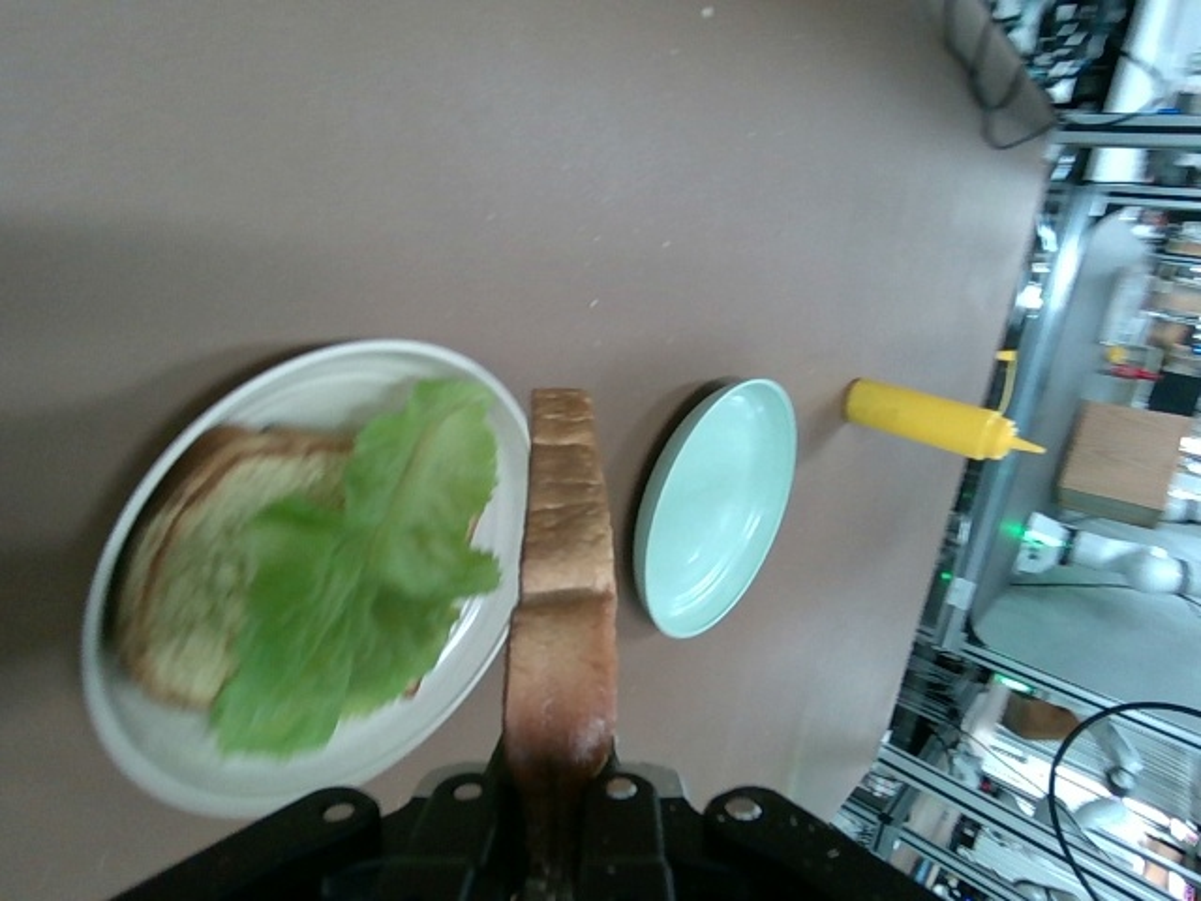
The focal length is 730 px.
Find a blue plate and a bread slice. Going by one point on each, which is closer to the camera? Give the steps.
Blue plate: pixel (719, 487), depth ≈ 56.5 cm
Bread slice: pixel (184, 580), depth ≈ 24.5 cm
Compare the depths: 24.5 < 56.5
Closer: bread slice
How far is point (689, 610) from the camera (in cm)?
56.3
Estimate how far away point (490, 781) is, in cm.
12.0
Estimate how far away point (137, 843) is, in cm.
28.5
